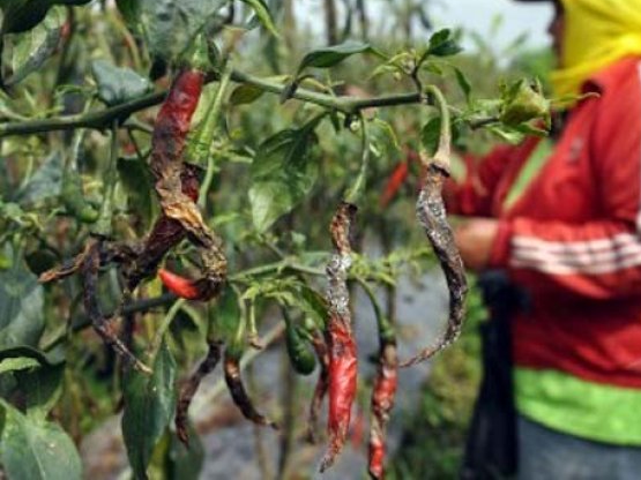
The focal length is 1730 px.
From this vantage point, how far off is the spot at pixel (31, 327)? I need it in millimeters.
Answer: 778 mm
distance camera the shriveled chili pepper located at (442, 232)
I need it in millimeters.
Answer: 673 mm
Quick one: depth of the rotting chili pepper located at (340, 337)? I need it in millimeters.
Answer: 723 mm
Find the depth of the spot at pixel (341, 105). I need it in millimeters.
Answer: 719 mm
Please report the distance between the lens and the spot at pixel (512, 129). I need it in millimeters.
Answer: 720 mm
